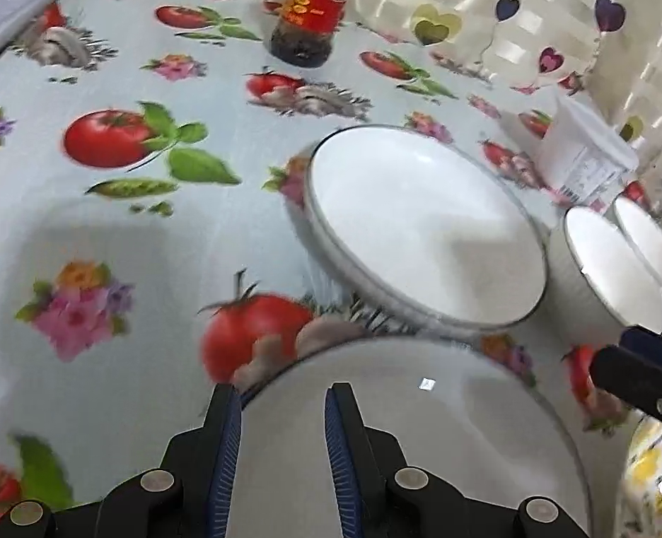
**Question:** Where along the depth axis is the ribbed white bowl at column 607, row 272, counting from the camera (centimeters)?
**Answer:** The camera is 31.4 centimeters from the ribbed white bowl at column 607, row 272.

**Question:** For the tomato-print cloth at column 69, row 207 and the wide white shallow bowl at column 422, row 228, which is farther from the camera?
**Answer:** The wide white shallow bowl lies farther out.

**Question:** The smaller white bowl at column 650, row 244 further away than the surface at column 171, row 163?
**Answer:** Yes

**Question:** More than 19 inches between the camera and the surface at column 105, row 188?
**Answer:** No

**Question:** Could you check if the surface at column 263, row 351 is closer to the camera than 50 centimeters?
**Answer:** Yes

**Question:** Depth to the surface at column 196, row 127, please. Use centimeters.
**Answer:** It's 29.4 centimeters away.

